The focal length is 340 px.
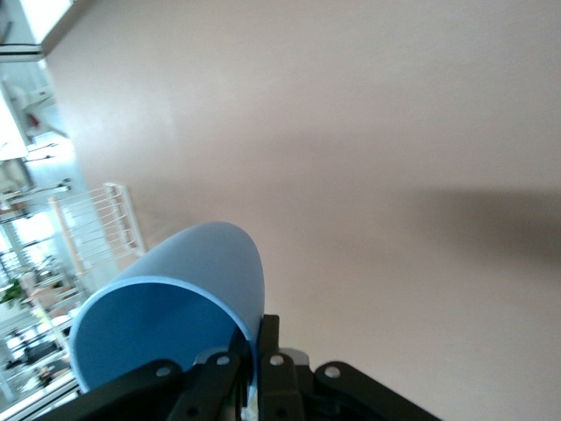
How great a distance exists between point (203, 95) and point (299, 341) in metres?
0.467

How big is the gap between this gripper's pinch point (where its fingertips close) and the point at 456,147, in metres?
0.266

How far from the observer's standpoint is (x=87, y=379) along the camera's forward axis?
141mm

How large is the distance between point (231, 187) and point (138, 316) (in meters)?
0.438

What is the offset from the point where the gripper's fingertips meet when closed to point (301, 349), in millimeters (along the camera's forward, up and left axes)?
(459, -194, -45)

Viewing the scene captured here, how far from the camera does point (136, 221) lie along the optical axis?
1015mm

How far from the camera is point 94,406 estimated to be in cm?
9.3

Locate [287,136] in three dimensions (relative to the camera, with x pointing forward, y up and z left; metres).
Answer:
(0.470, 0.104, -0.006)

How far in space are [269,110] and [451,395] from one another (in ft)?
1.448

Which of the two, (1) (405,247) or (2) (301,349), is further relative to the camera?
(2) (301,349)

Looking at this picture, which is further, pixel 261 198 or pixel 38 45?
pixel 38 45

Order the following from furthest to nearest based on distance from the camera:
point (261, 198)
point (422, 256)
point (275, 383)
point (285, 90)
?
point (261, 198)
point (285, 90)
point (422, 256)
point (275, 383)

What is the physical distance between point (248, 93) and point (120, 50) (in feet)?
1.364

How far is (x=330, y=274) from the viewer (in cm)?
50.3

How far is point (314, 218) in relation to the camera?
0.488 m

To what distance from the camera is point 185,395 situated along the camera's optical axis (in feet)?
0.309

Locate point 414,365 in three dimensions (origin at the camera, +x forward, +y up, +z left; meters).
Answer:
(0.446, -0.203, -0.174)

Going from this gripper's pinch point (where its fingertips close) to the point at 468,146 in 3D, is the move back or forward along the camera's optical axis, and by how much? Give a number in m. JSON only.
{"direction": "forward", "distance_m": 0.150}

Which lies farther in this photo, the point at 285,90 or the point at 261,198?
the point at 261,198

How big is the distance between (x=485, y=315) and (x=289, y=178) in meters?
0.294

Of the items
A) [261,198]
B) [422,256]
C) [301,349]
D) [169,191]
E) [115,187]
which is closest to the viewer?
[422,256]

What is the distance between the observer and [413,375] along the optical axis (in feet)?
1.490

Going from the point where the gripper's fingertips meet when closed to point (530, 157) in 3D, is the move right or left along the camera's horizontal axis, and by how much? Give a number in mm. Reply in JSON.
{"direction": "right", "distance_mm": 220}

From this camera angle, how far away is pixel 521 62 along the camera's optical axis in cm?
26.7

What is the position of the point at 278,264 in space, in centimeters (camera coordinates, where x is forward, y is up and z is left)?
(58.5, -9.0, 0.8)

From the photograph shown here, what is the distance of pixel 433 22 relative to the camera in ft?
0.984

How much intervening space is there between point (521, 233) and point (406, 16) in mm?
227
